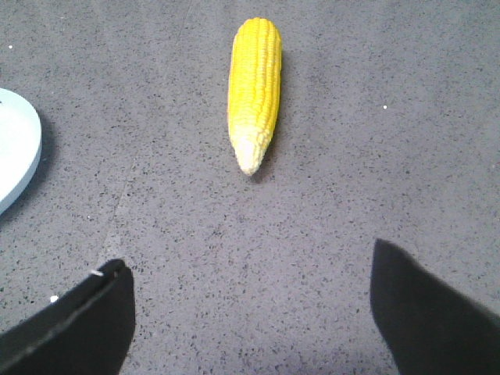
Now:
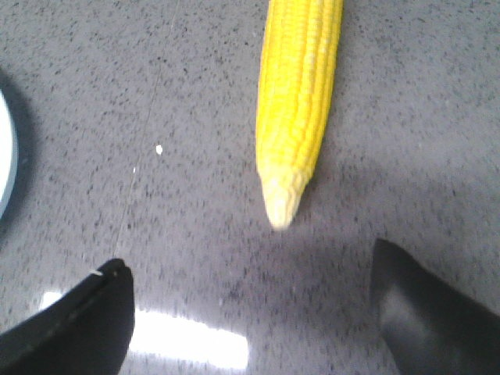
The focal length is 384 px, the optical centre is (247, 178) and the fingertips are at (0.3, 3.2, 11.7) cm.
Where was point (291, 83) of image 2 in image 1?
[250, 81]
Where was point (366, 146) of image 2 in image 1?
[310, 134]
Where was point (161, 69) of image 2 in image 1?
[156, 100]
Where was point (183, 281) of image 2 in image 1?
[173, 227]
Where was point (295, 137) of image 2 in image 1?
[255, 109]
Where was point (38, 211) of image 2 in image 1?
[53, 190]
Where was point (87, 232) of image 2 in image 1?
[93, 201]
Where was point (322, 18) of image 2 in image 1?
[267, 50]
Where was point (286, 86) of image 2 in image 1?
[246, 82]
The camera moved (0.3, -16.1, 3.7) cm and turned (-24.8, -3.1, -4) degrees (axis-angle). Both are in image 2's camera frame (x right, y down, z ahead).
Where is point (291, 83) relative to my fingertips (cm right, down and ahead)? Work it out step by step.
Match in image 1: (250, 81)
Lens distortion: small
Without the rotation = (250, 81) rotated by (24.8, 3.1, 4) degrees = (290, -132)
Shift in y = -132 − 83 = -215 px
Pixels from centre = -132 − 178 = -310 px
Depth = (focal length × move down − pixels from centre × move ahead) ÷ shift = (384 × (-16.1) − (-310) × 3.7) ÷ (-215) = (-6182.4 − (-1147)) ÷ (-215) = -5035.4 ÷ (-215) = 23.4 cm
Right of the camera = (x − centre x) × depth ÷ focal length = (291 − 247) × 23.4 ÷ 384 = 2.7 cm
Down from the camera = (y − centre y) × depth ÷ focal length = (83 − 178) × 23.4 ÷ 384 = -5.8 cm
Offset = (right, down, depth) − fingertips = (2.7, -5.8, 23.4) − (0.3, 3.2, 11.7) = (2.4, -9.0, 11.7) cm
Between the fingers? no
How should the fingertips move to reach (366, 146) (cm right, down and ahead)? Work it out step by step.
Match in image 1: (310, 134)
Lens distortion: small
Without the rotation = (310, 134) rotated by (24.8, 3.1, 4) degrees = (354, -51)
Shift in y = -51 − 146 = -197 px
Pixels from centre = -51 − 178 = -229 px
Depth = (focal length × move down − pixels from centre × move ahead) ÷ shift = (384 × (-16.1) − (-229) × 3.7) ÷ (-197) = (-6182.4 − (-847.3)) ÷ (-197) = -5335.1 ÷ (-197) = 27.1 cm
Right of the camera = (x − centre x) × depth ÷ focal length = (366 − 247) × 27.1 ÷ 384 = 8.4 cm
Down from the camera = (y − centre y) × depth ÷ focal length = (146 − 178) × 27.1 ÷ 384 = -2.3 cm
Offset = (right, down, depth) − fingertips = (8.4, -2.3, 27.1) − (0.3, 3.2, 11.7) = (8.1, -5.5, 15.4) cm
Between the fingers? no
